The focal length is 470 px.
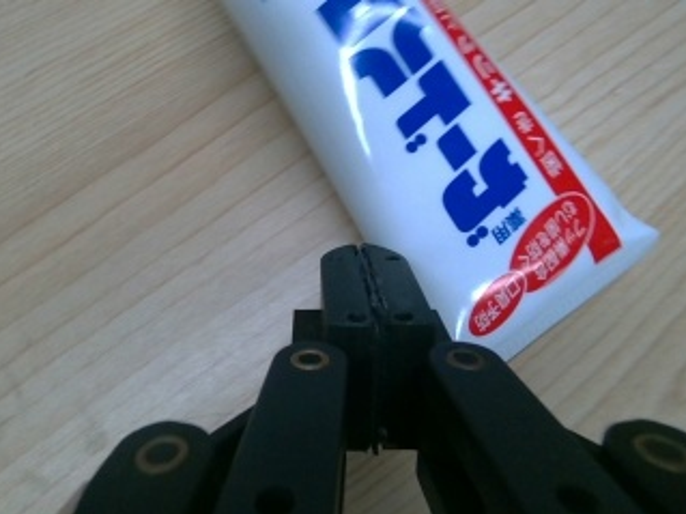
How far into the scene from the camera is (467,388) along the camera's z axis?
0.216ft

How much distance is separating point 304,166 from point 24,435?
0.317ft

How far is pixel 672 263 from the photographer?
0.389 feet

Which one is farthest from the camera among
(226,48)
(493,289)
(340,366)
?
(226,48)

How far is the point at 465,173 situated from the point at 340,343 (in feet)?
0.168

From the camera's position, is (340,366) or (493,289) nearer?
(340,366)

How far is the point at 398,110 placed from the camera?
0.107 metres

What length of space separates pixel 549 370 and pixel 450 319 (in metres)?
0.036

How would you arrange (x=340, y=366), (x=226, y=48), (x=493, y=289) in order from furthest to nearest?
(x=226, y=48)
(x=493, y=289)
(x=340, y=366)

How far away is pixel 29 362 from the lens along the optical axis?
4.38 inches

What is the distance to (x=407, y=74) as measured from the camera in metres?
0.107

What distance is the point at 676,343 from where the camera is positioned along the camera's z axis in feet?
0.372

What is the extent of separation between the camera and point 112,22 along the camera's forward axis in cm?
13.9

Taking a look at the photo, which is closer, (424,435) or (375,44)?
(424,435)

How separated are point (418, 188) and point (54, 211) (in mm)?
97

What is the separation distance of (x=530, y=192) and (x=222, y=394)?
0.083 metres

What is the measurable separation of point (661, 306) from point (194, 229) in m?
0.116

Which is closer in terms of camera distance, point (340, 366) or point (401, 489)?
point (340, 366)

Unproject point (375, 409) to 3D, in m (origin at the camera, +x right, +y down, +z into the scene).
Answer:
(0.005, 0.025, 0.078)

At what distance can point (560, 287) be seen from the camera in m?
0.103

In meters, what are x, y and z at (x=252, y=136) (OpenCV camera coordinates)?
(-0.025, -0.033, 0.128)

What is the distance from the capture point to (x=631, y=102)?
13.1cm

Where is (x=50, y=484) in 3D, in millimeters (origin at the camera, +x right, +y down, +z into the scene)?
(-68, 53, 104)
